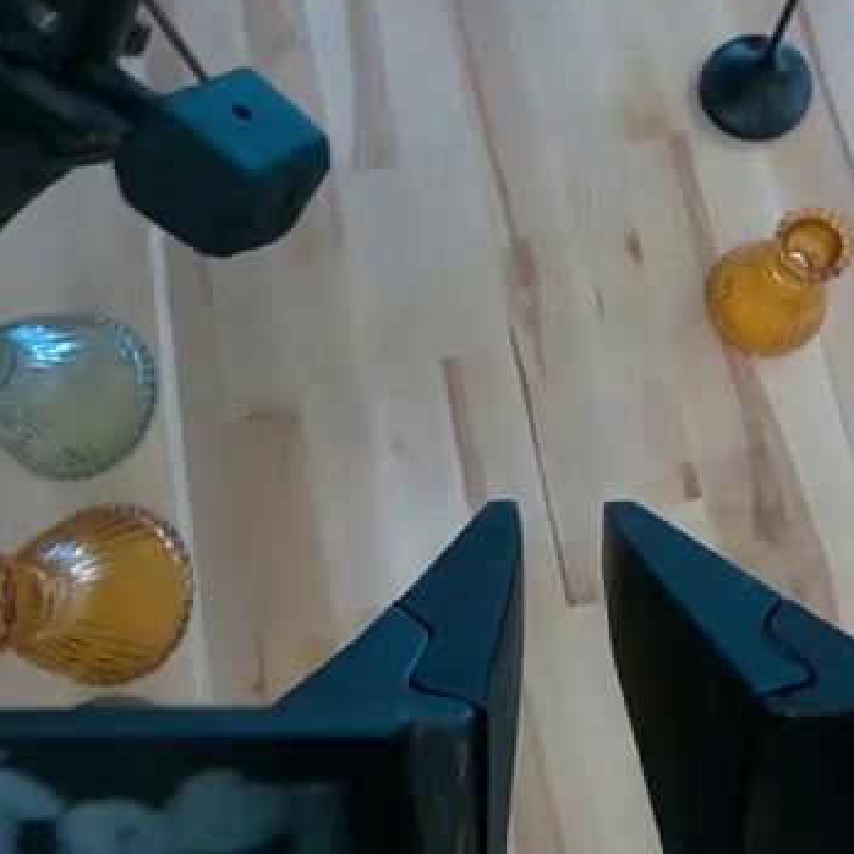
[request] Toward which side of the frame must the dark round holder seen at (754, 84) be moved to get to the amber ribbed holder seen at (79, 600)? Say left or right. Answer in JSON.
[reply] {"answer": "left"}
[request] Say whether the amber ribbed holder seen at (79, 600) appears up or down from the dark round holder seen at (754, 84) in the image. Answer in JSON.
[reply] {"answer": "down"}
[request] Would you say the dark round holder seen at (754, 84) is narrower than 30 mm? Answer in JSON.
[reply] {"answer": false}
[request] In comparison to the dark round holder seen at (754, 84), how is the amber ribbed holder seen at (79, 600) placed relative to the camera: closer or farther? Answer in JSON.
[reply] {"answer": "closer"}
